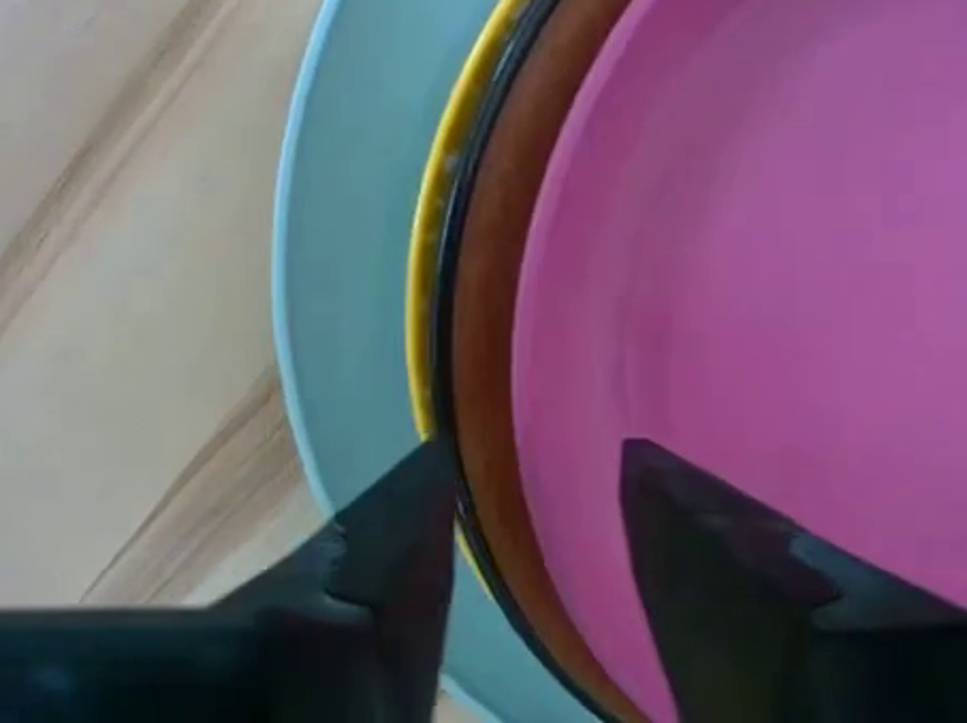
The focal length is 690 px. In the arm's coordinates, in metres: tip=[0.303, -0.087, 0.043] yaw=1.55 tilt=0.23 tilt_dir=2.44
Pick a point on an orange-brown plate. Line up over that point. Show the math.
Orange-brown plate: pixel (487, 320)
Where the gripper would land: (528, 447)
Gap right in the image ≈ -0.006 m
Gap up in the image ≈ 0.022 m
Image right, in the arm's axes = (cos(yaw), sin(yaw)) = (cos(1.55), sin(1.55)) = (0.021, 1.000)
Image up, in the arm's axes = (-sin(yaw), cos(yaw)) = (-1.000, 0.021)
Move = gap right · image right + gap up · image up = -0.006 · (0.021, 1.000) + 0.022 · (-1.000, 0.021) = (-0.022, -0.006) m
Goal = tip + move = (0.303, -0.087) + (-0.022, -0.006) = (0.281, -0.093) m
Length of the move = √((-0.022)² + (-0.006)²) = 0.023 m
Lined up before moving (within 0.02 m)? 0.023 ≥ 0.02, so no
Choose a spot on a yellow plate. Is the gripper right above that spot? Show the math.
Yellow plate: pixel (427, 254)
Where the gripper would land: (528, 447)
Gap right in the image ≈ -0.017 m
Gap up in the image ≈ 0.033 m
Image right, in the arm's axes = (cos(yaw), sin(yaw)) = (cos(1.55), sin(1.55)) = (0.021, 1.000)
Image up, in the arm's axes = (-sin(yaw), cos(yaw)) = (-1.000, 0.021)
Move = gap right · image right + gap up · image up = -0.017 · (0.021, 1.000) + 0.033 · (-1.000, 0.021) = (-0.033, -0.016) m
Goal = tip + move = (0.303, -0.087) + (-0.033, -0.016) = (0.270, -0.103) m
Length of the move = √((-0.033)² + (-0.016)²) = 0.037 m
Lined up (within 0.02 m)? 0.037 ≥ 0.02, so no
